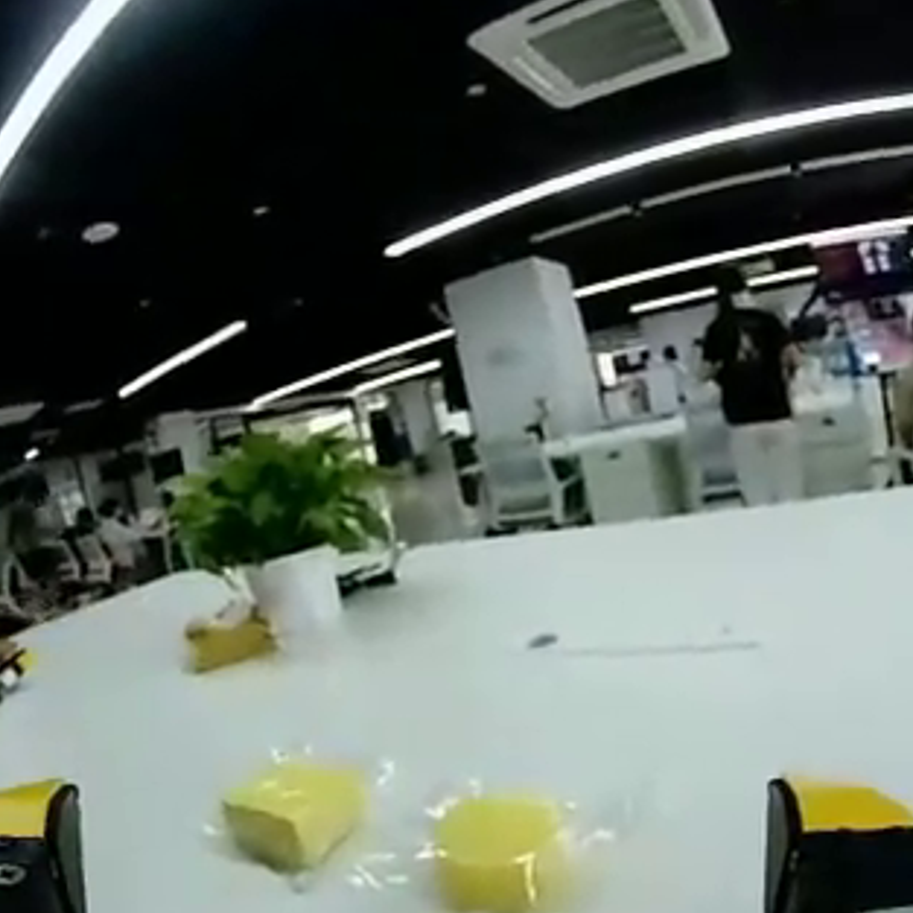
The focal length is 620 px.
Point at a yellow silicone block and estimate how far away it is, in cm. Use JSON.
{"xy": [506, 867], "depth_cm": 28.2}
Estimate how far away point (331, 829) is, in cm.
37.5
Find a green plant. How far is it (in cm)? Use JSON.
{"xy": [272, 500], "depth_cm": 90.4}
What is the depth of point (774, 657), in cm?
47.9
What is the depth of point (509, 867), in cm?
28.1
